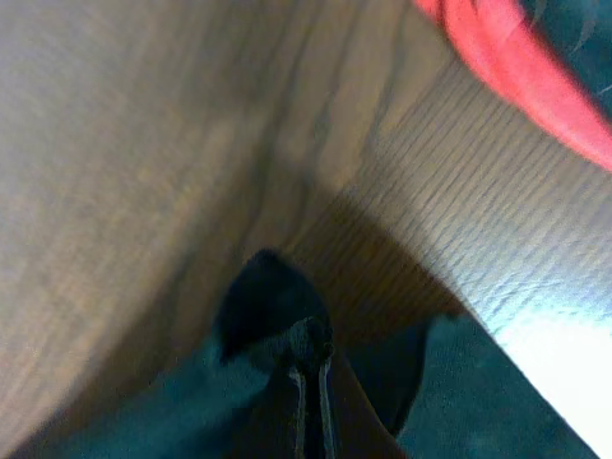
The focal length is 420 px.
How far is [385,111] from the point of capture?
179mm

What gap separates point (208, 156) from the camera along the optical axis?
202 millimetres

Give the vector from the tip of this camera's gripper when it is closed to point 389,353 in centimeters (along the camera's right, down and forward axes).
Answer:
(3.9, 2.5, 10.2)

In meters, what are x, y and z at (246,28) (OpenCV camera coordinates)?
(-0.027, -0.092, 0.188)

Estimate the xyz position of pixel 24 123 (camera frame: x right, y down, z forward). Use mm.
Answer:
(-153, -58, 224)

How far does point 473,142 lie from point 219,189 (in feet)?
0.39

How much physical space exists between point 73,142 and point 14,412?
0.18 m

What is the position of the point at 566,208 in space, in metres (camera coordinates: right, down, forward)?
(0.108, -0.009, 0.169)

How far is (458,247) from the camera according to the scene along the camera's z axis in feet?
0.59

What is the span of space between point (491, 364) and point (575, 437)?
0.161 ft

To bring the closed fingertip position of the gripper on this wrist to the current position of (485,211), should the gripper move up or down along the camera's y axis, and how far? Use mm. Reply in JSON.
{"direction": "up", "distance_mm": 42}

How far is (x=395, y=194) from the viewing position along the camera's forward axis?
0.603ft

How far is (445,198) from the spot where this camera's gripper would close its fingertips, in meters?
0.11

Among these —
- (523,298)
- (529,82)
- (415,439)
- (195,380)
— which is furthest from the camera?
(195,380)

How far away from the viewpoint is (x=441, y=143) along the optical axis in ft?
0.58

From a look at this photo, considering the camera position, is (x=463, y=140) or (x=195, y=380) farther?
(x=195, y=380)

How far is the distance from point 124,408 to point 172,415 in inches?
1.41

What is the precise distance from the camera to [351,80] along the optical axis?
0.18m

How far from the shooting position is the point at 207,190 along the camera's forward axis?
0.20 m

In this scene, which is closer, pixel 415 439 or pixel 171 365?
pixel 415 439

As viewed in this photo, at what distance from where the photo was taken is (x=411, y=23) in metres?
0.17

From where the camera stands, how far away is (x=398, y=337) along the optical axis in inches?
7.67

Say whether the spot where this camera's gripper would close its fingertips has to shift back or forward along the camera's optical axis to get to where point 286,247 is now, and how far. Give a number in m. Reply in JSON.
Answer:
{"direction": "forward", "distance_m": 0.105}

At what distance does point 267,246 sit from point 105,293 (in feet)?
0.33

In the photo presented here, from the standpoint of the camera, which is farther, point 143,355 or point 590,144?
point 143,355

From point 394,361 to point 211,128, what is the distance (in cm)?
14.2

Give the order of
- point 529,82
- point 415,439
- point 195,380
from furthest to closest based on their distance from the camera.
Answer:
point 195,380 > point 415,439 > point 529,82
